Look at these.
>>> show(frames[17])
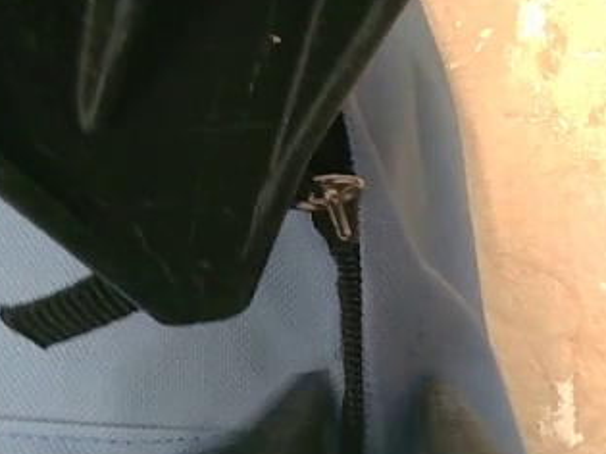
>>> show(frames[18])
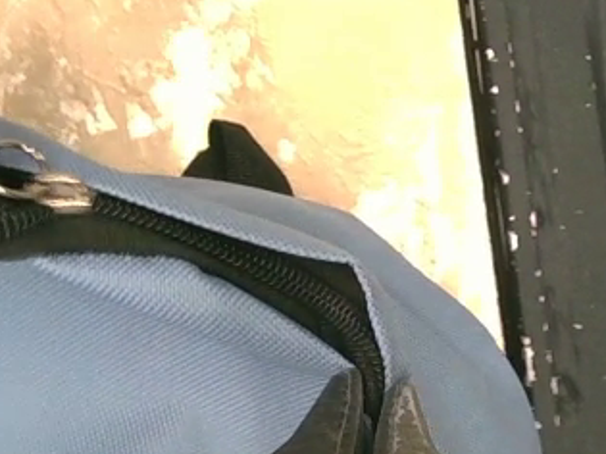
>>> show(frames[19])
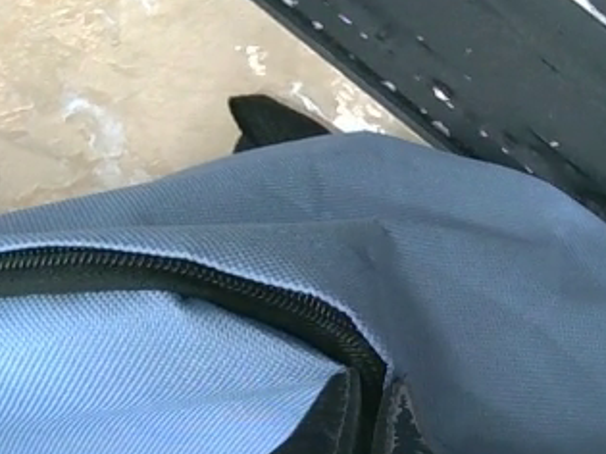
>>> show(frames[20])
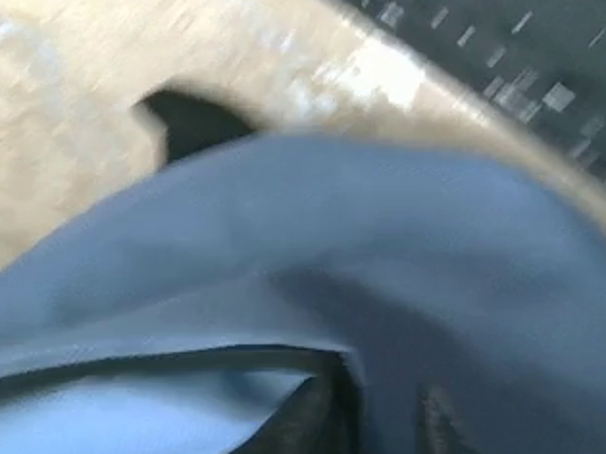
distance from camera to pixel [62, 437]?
0.184 m
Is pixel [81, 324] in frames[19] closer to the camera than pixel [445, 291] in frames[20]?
Yes
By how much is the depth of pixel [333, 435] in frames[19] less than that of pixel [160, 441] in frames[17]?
0.044 m
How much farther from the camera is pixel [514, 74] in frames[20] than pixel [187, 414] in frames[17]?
0.058 m
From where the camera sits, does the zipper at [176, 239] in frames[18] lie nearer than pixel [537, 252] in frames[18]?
Yes
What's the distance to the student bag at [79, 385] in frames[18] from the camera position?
0.181 m
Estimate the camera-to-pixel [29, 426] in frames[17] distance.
0.157 m
